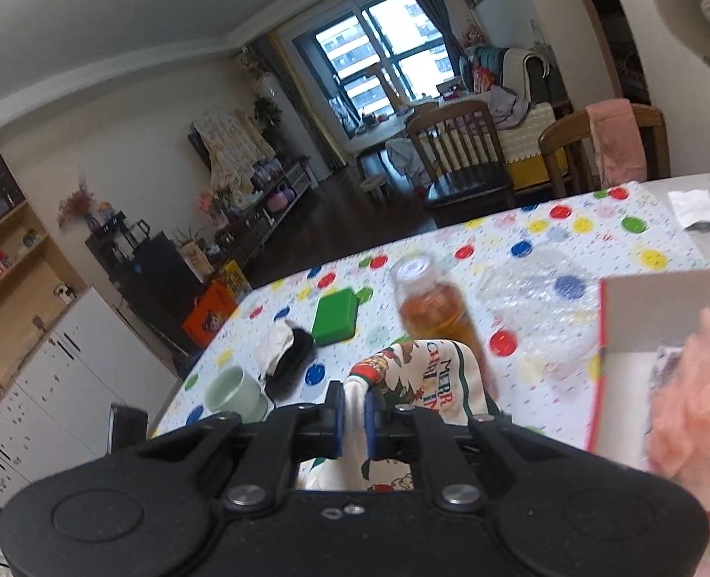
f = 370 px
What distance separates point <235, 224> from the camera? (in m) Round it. 3.3 m.
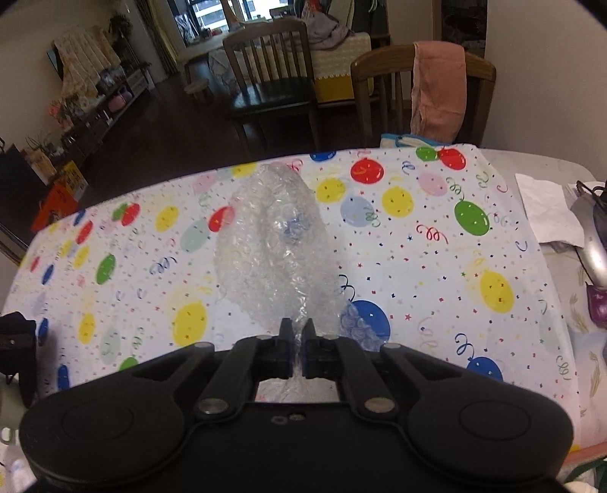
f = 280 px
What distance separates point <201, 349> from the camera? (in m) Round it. 0.1 m.
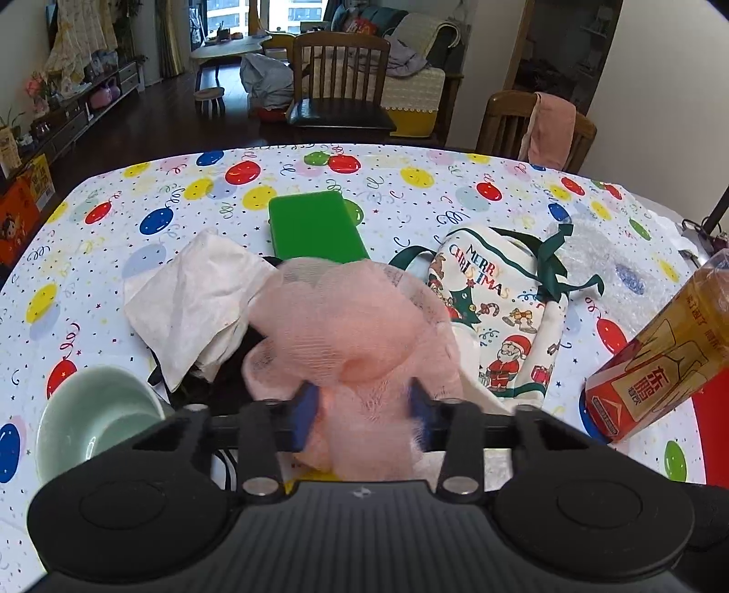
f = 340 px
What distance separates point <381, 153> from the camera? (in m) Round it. 0.4 m.
